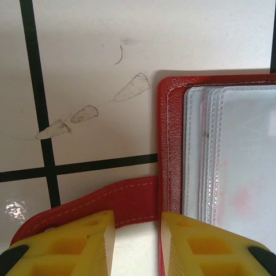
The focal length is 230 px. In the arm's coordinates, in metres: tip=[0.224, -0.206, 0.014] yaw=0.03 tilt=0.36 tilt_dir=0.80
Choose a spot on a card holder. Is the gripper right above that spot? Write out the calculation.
Card holder: at (170, 132)
Spot straight below the gripper: (134, 215)
Gap right in the image: about 0.014 m
Gap up in the image: about 0.037 m
Image right, in the arm's axes = (cos(yaw), sin(yaw)) = (cos(0.03), sin(0.03)) = (1.000, 0.030)
Image up, in the arm's axes = (-sin(yaw), cos(yaw)) = (-0.030, 1.000)
Move = gap right * image right + gap up * image up = 0.014 * (1.000, 0.030) + 0.037 * (-0.030, 1.000) = (0.013, 0.037) m
New position = tip + move = (0.224, -0.206) + (0.013, 0.037) = (0.237, -0.169) m
Length of the move = sqrt(0.013^2 + 0.037^2) = 0.039 m
Lined up (within 0.02 m)? 0.039 >= 0.02, so no
